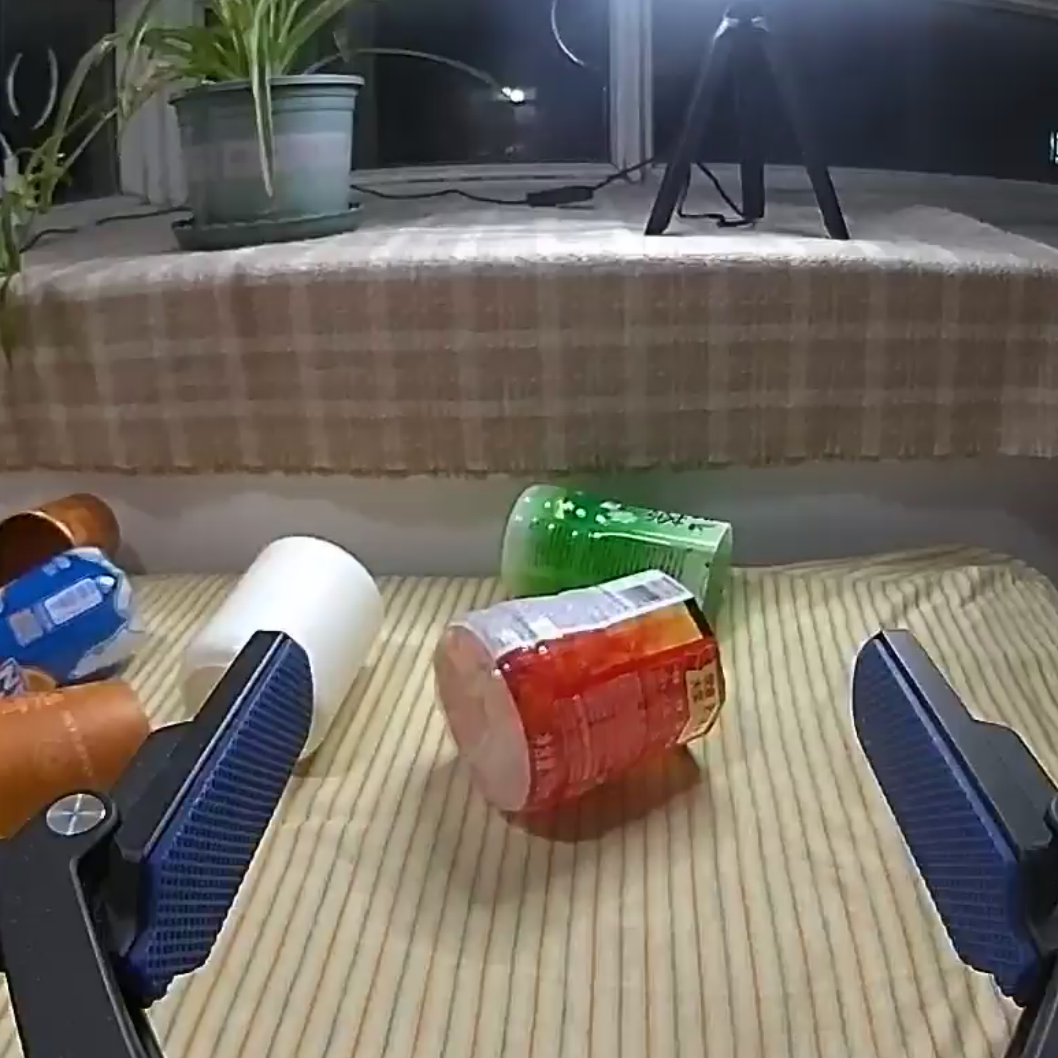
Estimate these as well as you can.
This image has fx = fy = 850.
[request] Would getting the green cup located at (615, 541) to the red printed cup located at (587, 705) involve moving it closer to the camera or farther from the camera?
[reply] closer
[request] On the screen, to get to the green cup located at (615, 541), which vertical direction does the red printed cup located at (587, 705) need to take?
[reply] up
